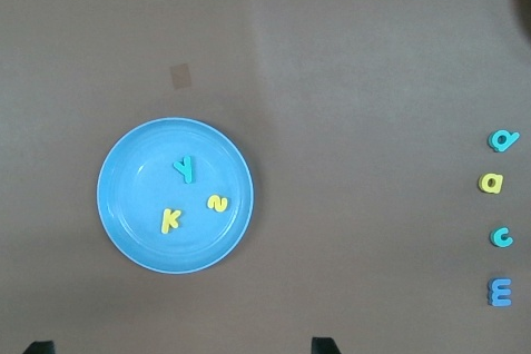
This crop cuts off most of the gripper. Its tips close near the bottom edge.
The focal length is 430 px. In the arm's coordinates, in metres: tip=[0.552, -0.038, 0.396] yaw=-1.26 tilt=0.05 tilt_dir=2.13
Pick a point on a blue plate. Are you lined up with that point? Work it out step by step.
Blue plate: pixel (173, 165)
Going straight down, the gripper lands at: (220, 201)
Offset right in the picture ≈ -0.060 m
Offset up in the picture ≈ 0.048 m
Picture right, in the arm's axes = (cos(yaw), sin(yaw)) = (cos(-1.26), sin(-1.26)) = (0.306, -0.952)
Picture up, in the arm's axes = (-sin(yaw), cos(yaw)) = (0.952, 0.306)
Move = offset right * picture right + offset up * picture up = -0.060 * (0.306, -0.952) + 0.048 * (0.952, 0.306) = (0.027, 0.072) m
New position = tip + move = (0.552, -0.038) + (0.027, 0.072) = (0.579, 0.034) m
Distance to move = sqrt(0.027^2 + 0.072^2) = 0.077 m
Lined up (within 0.02 m)? 0.077 >= 0.02, so no
